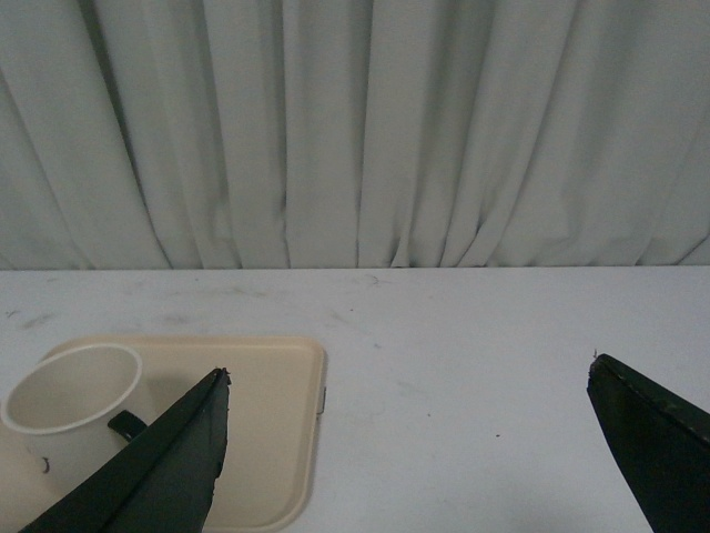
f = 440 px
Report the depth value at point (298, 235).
59.7 cm
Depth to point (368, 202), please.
56.0 cm
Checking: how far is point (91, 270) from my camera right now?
64.3 cm
